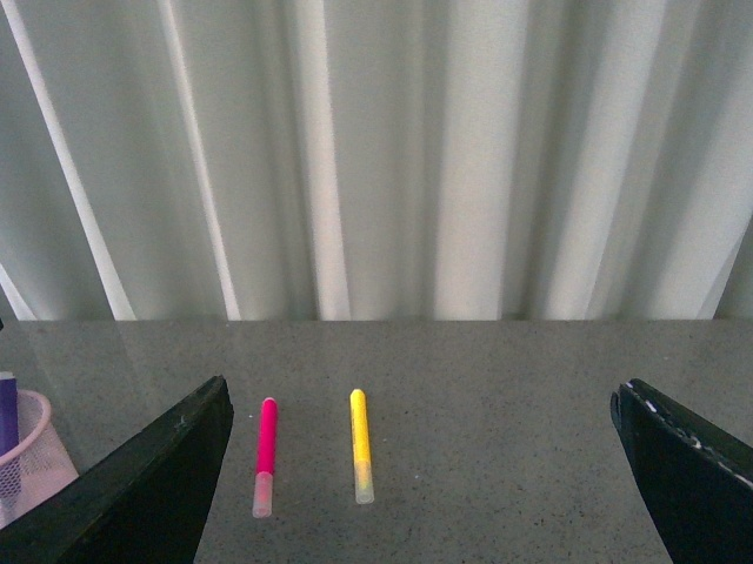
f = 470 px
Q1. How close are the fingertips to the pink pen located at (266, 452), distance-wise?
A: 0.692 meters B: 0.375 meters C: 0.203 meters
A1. B

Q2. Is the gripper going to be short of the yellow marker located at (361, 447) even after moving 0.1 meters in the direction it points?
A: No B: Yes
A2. B

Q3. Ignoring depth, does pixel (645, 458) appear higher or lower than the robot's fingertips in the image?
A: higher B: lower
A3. B

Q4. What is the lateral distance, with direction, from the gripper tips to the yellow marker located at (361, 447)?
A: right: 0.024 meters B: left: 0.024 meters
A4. B

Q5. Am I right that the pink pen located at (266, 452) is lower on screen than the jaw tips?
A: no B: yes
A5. B

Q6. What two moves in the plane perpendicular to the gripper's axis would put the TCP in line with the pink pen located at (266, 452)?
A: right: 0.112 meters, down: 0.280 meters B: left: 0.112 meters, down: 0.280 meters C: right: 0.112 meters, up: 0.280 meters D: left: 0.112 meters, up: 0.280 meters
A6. B

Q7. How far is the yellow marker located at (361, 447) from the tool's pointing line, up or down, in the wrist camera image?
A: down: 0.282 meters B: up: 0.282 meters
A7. A

